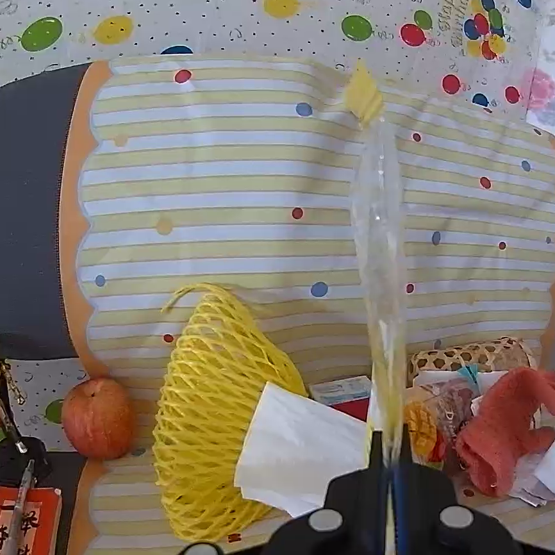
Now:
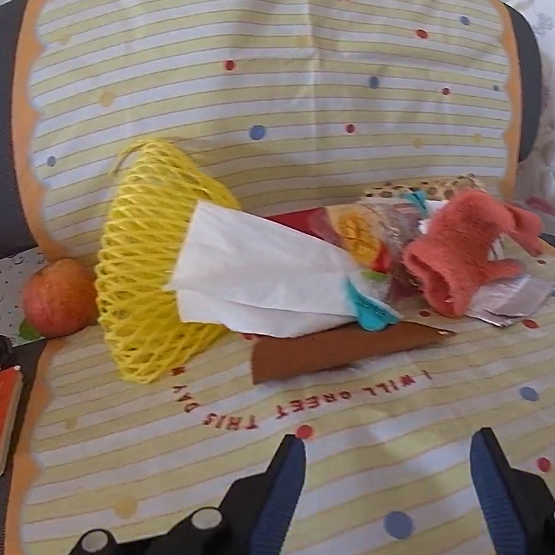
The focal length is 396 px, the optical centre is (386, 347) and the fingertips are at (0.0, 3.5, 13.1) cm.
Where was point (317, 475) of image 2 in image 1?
out of view
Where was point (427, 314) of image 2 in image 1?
[471, 494]
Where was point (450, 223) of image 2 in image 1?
[499, 403]
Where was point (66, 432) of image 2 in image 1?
out of view
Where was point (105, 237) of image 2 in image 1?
[165, 402]
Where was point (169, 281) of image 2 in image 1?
[233, 463]
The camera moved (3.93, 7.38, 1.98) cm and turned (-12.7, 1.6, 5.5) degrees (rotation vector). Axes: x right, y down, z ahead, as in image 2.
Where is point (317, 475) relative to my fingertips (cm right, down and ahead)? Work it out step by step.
In image 1: out of view, so can't triangulate
Estimated depth ~ 19.0 cm
Right of the camera ~ -3.5 cm
Down from the camera ~ 6.4 cm
From the fingertips = (right, down, depth) - fingertips = (-3.5, 6.4, 19.0) - (0.0, 3.5, 13.1) = (-3.5, 2.9, 5.9) cm
Between the fingers? no
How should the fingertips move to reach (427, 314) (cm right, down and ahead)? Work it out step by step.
In image 1: (471, 494)
Lens distortion: too large to triangulate
Estimated depth ~ 32.6 cm
Right of the camera = (x - centre x) * depth / focal length = (427 - 386) * 32.6 / 396 = 3.4 cm
Down from the camera = (y - centre y) * depth / focal length = (314 - 347) * 32.6 / 396 = -2.7 cm
From the fingertips = (right, down, depth) - fingertips = (3.4, -2.7, 32.6) - (0.0, 3.5, 13.1) = (3.4, -6.2, 19.5) cm
Between the fingers? no
